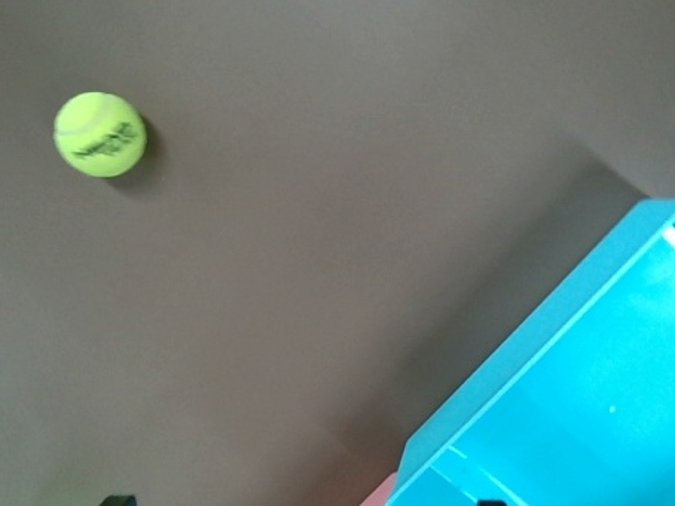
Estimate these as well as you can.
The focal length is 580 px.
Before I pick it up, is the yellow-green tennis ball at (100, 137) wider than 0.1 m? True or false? False.
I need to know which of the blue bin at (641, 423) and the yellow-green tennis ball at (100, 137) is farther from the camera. The blue bin.
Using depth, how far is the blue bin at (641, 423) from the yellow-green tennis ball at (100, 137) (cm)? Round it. 51 cm.
